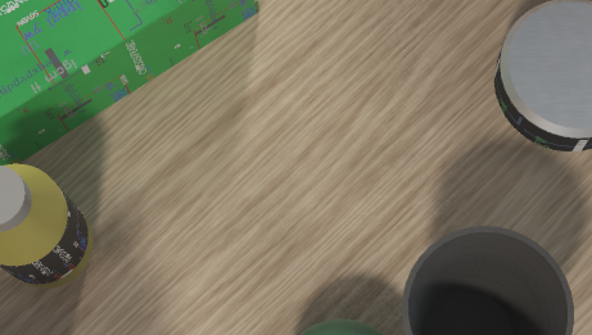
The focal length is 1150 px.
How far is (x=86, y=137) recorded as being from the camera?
67.7cm

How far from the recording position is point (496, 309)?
636 mm

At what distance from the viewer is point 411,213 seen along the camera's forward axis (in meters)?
0.66

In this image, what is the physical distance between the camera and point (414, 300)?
572mm

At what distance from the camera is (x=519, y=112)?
64.1 centimetres

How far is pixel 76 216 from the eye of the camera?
61.9 cm

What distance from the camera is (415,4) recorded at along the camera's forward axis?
0.69 m

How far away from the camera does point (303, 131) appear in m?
0.67

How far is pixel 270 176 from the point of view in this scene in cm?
66.7
